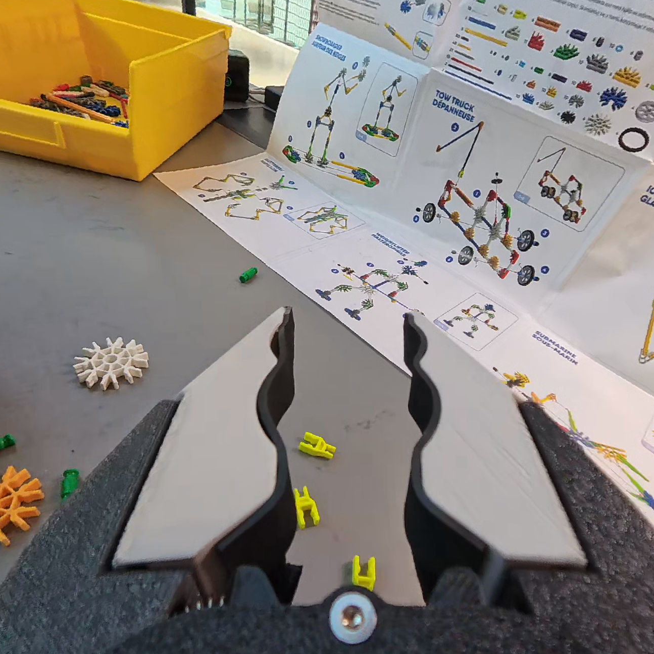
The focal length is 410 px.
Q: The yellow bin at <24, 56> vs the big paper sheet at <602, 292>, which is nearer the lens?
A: The big paper sheet, I think.
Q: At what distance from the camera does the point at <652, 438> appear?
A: Looks like 26.4 cm.
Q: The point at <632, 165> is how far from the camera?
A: The depth is 29.8 cm.
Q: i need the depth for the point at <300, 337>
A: 29.3 cm, roughly.
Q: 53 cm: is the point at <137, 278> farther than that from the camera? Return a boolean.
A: False
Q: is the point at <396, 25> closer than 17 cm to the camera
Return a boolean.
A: False
